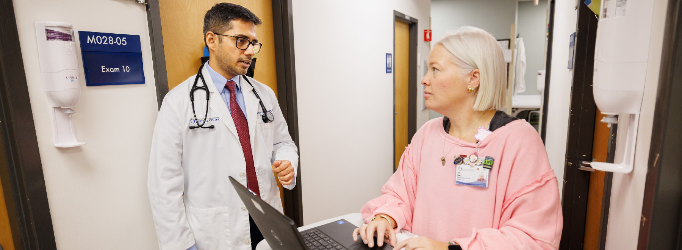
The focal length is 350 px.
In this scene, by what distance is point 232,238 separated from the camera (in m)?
1.52

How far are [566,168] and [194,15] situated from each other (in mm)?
2232

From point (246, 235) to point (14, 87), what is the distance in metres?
0.98

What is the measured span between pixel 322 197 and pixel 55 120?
6.19 feet

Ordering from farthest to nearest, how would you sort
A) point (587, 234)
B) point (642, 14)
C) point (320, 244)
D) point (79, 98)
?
point (587, 234) > point (79, 98) > point (320, 244) > point (642, 14)

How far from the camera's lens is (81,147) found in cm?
132

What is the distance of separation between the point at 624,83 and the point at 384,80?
2921 millimetres

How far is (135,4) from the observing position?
1.45 meters

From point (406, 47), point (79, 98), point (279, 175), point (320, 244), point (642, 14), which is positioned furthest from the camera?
point (406, 47)

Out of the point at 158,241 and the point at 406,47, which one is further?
the point at 406,47

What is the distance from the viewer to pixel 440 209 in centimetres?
115

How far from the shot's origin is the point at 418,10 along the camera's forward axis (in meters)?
4.50

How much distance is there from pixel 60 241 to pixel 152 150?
1.48ft

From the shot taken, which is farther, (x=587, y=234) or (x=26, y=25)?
(x=587, y=234)

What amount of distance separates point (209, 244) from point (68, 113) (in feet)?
2.41

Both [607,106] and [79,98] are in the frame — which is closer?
[607,106]

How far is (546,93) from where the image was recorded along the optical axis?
3197 millimetres

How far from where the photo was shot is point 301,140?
8.23 ft

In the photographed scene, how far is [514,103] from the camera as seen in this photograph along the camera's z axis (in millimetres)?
6406

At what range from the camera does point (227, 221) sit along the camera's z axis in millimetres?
1514

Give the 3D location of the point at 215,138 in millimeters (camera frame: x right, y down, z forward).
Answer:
(-538, 56, 1489)

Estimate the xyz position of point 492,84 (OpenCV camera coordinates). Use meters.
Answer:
(0.48, -0.13, 1.10)

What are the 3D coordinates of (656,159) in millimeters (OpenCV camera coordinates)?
(645, 70, 712)
